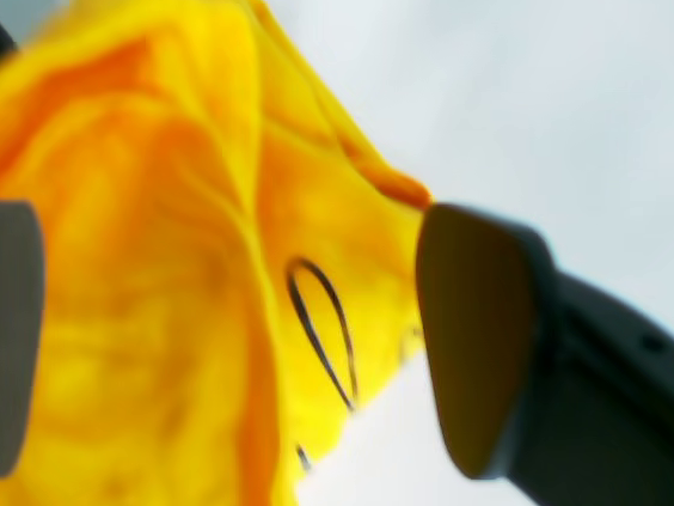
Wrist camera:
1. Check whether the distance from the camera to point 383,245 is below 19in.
Yes
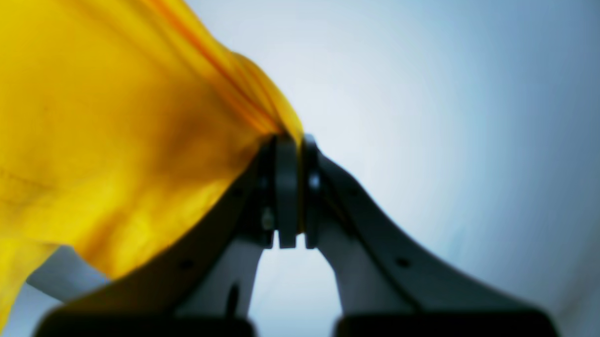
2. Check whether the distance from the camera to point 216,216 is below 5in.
Yes
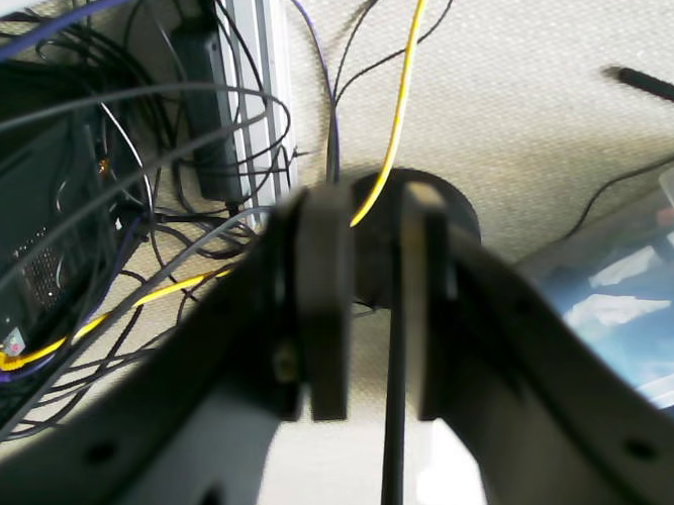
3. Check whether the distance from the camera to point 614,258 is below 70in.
Yes
